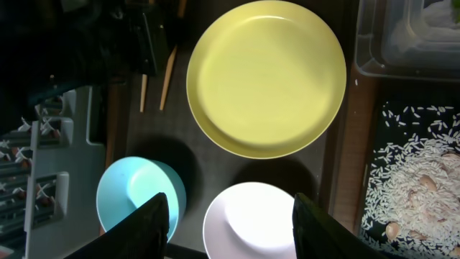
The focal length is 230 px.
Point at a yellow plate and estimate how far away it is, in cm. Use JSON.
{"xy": [267, 71], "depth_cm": 28.6}
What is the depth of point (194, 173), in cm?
31.3
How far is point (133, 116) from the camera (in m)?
0.339
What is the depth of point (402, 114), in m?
0.249
